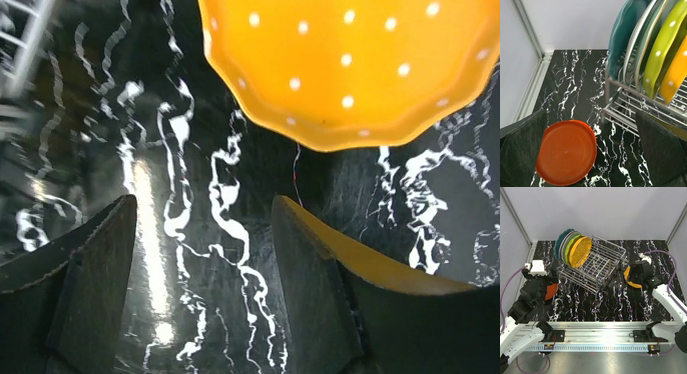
### Teleop check — nudging the hand 0.3 meters forward, would it still be short of the dotted orange scalloped plate seen at 358,20?
No

### Tell me the sideways offset of the dotted orange scalloped plate seen at 358,20 relative to the end effector. [meters] Just the number. Count right as positive.
0.103

